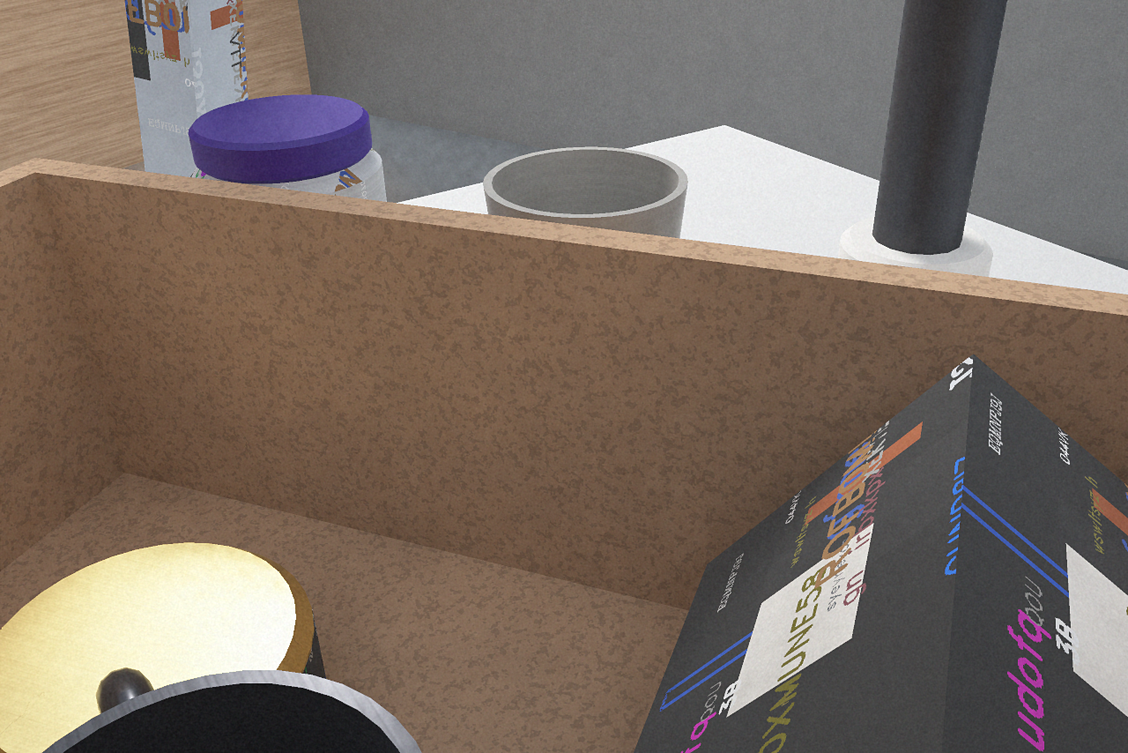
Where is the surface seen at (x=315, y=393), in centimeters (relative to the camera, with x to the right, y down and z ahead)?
(-8.0, 0.5, 32.6)

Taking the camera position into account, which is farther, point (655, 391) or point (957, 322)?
point (655, 391)

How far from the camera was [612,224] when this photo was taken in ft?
1.05

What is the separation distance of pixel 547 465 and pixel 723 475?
0.05 m

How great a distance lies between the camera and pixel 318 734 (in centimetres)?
17.9

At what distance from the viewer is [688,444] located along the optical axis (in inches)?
11.15

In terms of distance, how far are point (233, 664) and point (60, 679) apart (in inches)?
1.63

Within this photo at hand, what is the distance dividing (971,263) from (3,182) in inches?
14.96

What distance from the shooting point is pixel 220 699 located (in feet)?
0.58

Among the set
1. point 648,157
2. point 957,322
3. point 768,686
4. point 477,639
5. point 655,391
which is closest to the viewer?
point 768,686

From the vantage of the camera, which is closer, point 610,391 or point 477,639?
point 610,391

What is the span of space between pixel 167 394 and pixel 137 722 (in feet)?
0.65

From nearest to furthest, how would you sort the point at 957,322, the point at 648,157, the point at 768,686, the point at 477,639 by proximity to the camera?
the point at 768,686 → the point at 957,322 → the point at 477,639 → the point at 648,157

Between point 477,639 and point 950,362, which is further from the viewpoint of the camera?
point 477,639

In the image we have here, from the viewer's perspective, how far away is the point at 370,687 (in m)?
0.29

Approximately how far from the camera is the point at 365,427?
32.5cm

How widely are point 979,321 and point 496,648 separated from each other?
0.16m

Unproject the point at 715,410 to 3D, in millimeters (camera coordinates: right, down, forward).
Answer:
(41, 9, 274)

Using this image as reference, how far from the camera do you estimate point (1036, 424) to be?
210mm

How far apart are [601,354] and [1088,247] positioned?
2798 millimetres

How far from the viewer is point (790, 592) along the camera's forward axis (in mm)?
208

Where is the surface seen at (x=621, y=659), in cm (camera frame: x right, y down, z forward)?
(1.7, 8.2, 29.7)

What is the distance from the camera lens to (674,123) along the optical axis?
3.22 m
